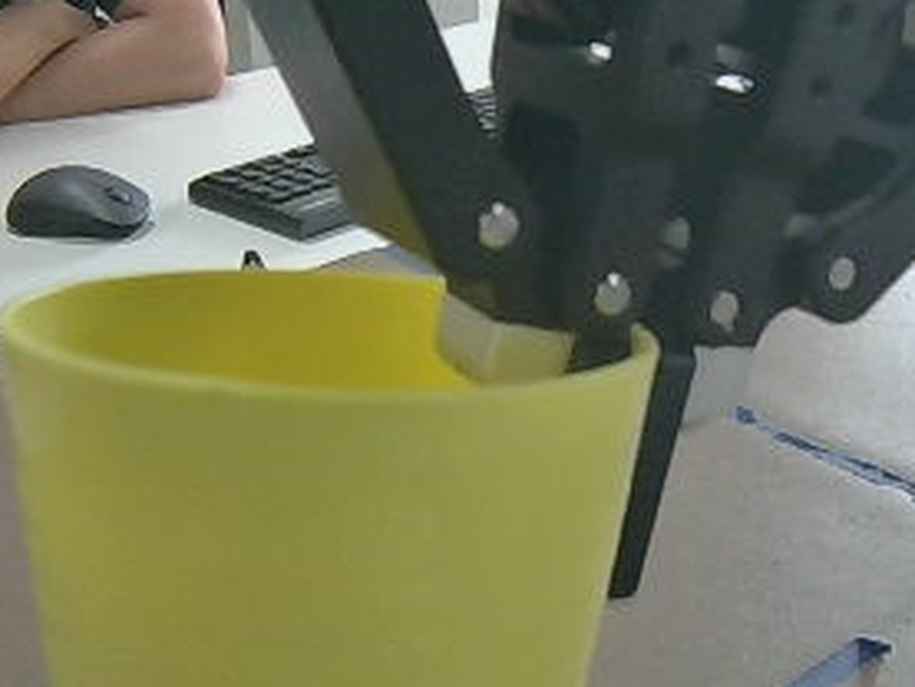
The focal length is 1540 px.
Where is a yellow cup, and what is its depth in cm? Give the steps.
Position in the image: (322, 553)
Opposite edges: (44, 649), (592, 649)
Size in pixels = 592 - 44 = 548 px
Real size ~ 7.4 cm
Depth = focal length * real size / size in pixels = 1540 * 7.4 / 548 = 20.8 cm
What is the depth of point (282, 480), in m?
0.194
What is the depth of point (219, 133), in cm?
132.7
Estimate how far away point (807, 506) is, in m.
0.583
